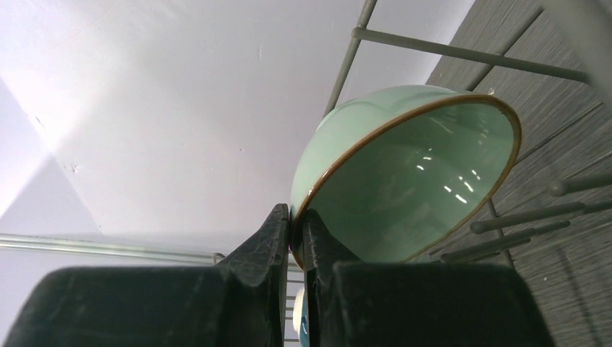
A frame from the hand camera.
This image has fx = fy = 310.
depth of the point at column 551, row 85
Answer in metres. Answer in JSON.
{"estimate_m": 0.217}

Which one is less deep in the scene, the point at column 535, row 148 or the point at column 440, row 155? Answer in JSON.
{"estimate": "point at column 440, row 155"}

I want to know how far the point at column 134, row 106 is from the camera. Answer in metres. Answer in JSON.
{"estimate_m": 0.490}

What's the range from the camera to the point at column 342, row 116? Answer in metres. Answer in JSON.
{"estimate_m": 0.137}

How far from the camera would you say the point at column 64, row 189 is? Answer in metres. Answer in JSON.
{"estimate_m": 0.680}

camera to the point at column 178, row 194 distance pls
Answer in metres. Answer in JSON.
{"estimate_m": 0.677}

